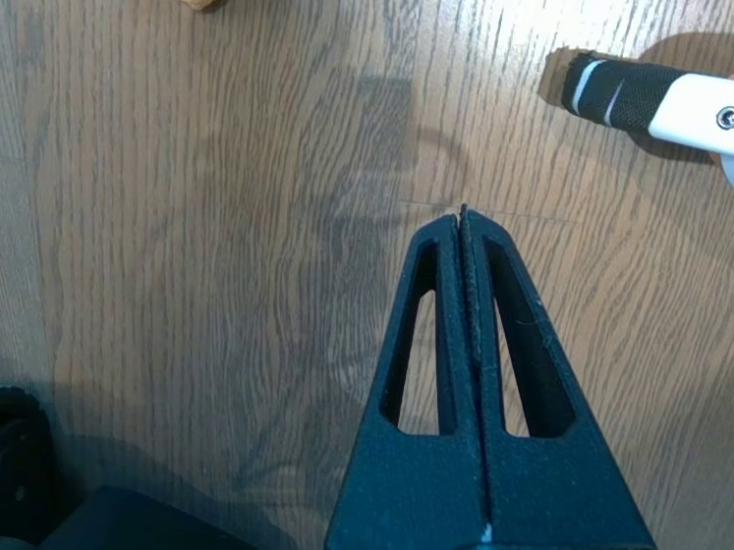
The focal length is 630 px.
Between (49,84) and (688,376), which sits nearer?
(49,84)

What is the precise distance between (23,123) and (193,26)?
13.5 cm

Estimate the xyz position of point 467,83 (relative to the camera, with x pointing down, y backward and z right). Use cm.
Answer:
(-11.9, -38.5, 6.1)

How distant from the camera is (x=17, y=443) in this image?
469mm

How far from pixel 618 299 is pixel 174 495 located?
1.265ft

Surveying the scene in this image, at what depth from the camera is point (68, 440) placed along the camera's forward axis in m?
0.523

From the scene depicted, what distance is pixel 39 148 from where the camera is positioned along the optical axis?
0.428 m

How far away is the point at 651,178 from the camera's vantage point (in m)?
0.400

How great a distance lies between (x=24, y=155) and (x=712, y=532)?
59.7 centimetres

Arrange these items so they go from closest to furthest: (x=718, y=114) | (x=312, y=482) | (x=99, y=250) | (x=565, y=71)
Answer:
(x=718, y=114) → (x=565, y=71) → (x=99, y=250) → (x=312, y=482)

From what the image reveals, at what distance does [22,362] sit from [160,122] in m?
0.227

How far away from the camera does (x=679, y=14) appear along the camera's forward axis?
360mm

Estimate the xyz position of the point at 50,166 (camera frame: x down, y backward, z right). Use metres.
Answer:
(-0.074, -0.433, -0.213)

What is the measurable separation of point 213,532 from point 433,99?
1.274 ft

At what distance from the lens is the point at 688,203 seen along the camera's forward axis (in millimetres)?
404

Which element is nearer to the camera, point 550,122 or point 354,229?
point 550,122

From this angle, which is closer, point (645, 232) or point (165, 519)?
point (645, 232)

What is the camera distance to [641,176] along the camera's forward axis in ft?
1.310

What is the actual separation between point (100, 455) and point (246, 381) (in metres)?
0.146

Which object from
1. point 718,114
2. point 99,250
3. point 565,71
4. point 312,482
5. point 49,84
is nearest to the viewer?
point 718,114

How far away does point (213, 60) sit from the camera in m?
0.394

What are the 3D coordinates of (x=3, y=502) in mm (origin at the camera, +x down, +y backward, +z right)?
(158, -453, -253)

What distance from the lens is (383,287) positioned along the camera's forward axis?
443 millimetres
